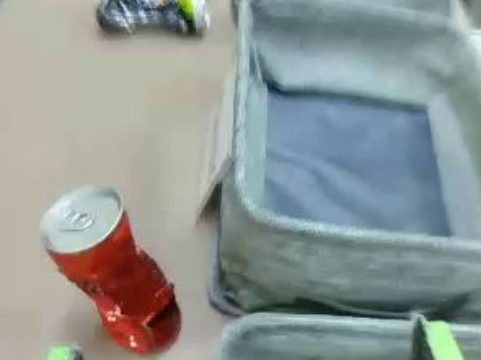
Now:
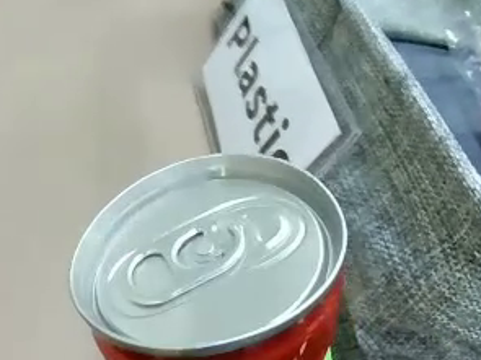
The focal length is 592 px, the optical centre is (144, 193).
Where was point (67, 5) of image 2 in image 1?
[145, 69]
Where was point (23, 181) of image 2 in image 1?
[92, 172]
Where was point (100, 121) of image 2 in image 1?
[142, 143]
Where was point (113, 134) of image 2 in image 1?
[147, 151]
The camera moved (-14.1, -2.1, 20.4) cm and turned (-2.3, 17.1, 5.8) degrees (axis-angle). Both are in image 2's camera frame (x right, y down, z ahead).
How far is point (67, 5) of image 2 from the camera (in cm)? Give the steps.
Same point in image 1: (145, 69)
Lens distortion: too large to triangulate
Estimated depth ≈ 37.0 cm
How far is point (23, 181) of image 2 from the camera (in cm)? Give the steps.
Same point in image 1: (92, 172)
Lens distortion: small
With the camera's turn undone = (92, 172) rotated by (2.3, -17.1, -5.8) degrees = (-100, 161)
Disparity in x = -100 − 23 = -123 px
Pixels from centre = -100 − 144 = -244 px
Depth = (focal length × move right − pixels from centre × move ahead) ÷ disparity = (592 × (-14.1) − (-244) × 20.4) ÷ (-123) = (-8347.2 − (-4977.6)) ÷ (-123) = -3369.6 ÷ (-123) = 27.4 cm
